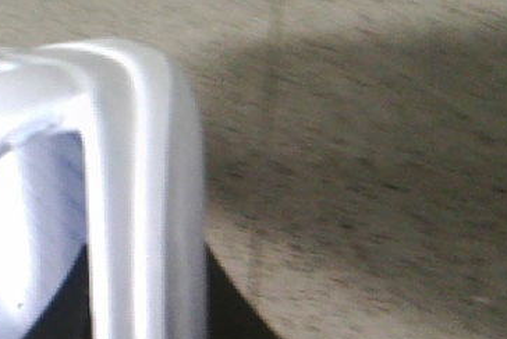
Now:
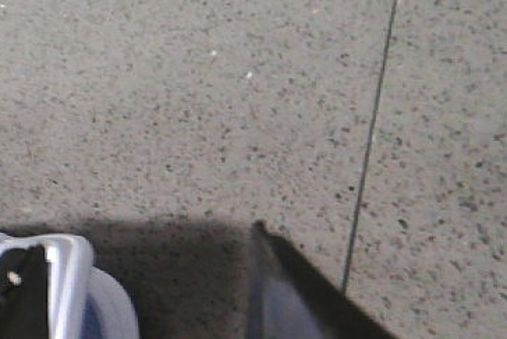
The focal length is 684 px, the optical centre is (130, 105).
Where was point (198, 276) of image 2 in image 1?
hidden
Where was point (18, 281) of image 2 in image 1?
on the gripper
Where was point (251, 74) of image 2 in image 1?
hidden
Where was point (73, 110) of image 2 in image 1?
hidden
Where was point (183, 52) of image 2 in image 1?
hidden
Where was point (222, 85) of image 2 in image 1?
hidden
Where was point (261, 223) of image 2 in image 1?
hidden
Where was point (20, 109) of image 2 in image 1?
out of view
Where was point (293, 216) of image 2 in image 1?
hidden
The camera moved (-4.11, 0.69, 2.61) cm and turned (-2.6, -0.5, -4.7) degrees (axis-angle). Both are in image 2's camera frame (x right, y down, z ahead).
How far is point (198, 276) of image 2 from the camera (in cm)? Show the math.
Match in image 1: hidden, so can't triangulate
Estimated depth ≈ 33.7 cm
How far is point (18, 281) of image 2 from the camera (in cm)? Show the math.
Match in image 1: it moves with the camera, so can't triangulate
Estimated depth ≈ 9.7 cm
